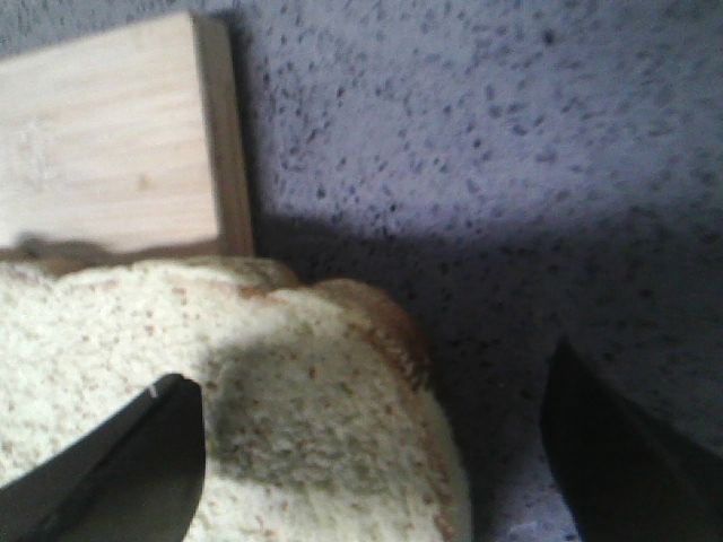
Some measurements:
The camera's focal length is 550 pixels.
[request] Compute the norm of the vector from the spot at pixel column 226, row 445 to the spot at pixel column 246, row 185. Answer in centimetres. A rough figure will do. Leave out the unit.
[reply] 7
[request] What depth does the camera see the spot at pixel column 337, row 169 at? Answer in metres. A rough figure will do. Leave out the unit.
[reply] 0.15
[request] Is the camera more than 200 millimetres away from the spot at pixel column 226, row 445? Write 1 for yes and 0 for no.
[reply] 0
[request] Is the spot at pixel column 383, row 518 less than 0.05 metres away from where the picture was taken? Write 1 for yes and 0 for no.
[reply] 0
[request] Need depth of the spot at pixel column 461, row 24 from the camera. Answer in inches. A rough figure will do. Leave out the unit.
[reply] 5
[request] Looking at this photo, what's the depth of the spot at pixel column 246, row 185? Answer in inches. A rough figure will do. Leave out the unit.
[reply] 6
